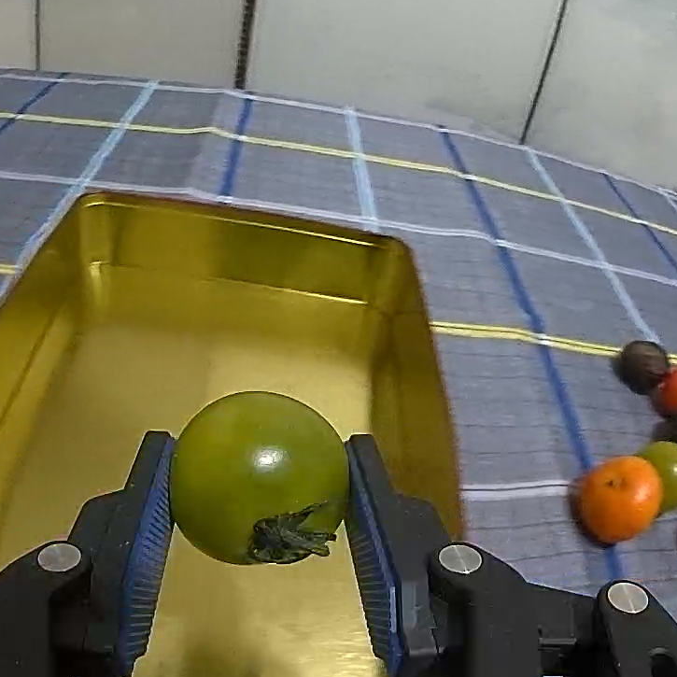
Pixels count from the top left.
Input: Suppose the image is rotated so its right edge becomes the top edge. Would the green fruit at [256, 465] be above or below the orange fruit at [619, 494]?
Output: Below
Input: To shrink the gap between the orange fruit at [619, 494] and the green fruit at [256, 465], which way in the picture should the orange fruit at [619, 494] be slid, right or left?
Output: Left
Input: If the camera focused exactly on the green fruit at [256, 465], would the orange fruit at [619, 494] be blurred because it lies in front of the focus or behind the focus?
Output: Behind the focus
Input: Suppose the arm on whichever side of the frame is closer handles the gold tray at [152, 309]. Is that the left-side arm?
Output: Yes
